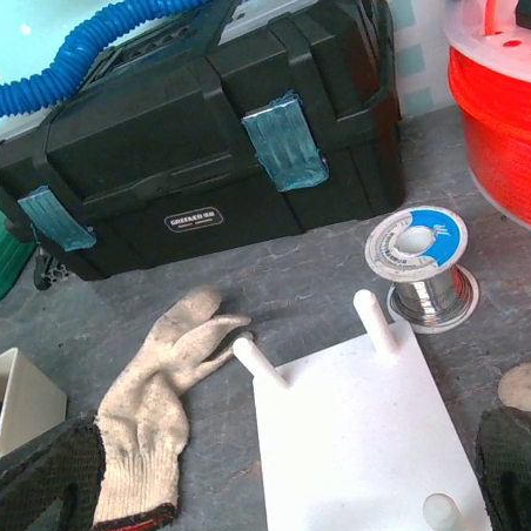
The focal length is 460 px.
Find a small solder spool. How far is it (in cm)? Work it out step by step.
Pixel: (415, 247)
Endpoints: (409, 208), (434, 332)
Size in pixels = √((434 - 409)² + (332 - 208)²) = 126 px
Real size ≈ 8.7 cm
Depth = focal length · real size / size in pixels = 460 · 8.7 / 126 = 31.8 cm
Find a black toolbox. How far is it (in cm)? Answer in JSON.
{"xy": [147, 165], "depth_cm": 38.4}
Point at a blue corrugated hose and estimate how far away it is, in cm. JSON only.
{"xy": [29, 94], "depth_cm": 39.6}
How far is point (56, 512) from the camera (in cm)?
8.3
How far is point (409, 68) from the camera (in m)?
0.490
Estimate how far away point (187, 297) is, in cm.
38.0
